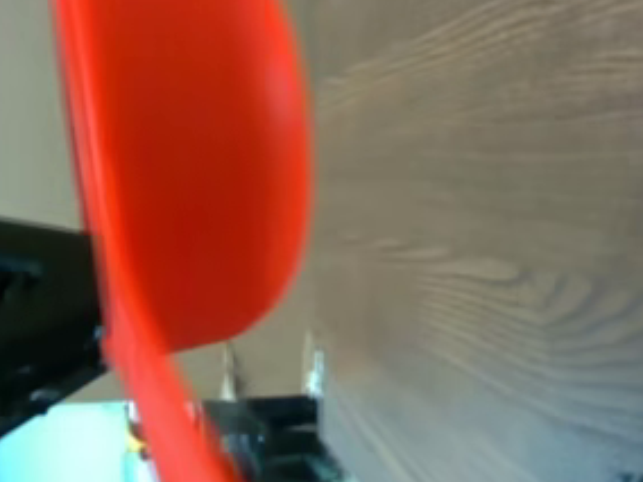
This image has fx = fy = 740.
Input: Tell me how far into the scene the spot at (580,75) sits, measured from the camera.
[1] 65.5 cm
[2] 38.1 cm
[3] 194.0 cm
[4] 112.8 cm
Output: [2] 38.1 cm
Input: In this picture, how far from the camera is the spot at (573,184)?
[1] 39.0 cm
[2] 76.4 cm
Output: [1] 39.0 cm
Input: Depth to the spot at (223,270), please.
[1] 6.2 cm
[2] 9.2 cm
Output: [2] 9.2 cm
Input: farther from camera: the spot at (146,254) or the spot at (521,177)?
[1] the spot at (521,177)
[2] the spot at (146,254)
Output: [1] the spot at (521,177)
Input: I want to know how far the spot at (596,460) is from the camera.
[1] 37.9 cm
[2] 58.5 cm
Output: [1] 37.9 cm
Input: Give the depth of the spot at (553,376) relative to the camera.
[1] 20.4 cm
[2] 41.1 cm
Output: [2] 41.1 cm
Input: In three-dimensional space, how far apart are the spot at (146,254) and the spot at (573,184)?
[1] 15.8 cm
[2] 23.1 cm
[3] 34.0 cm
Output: [3] 34.0 cm
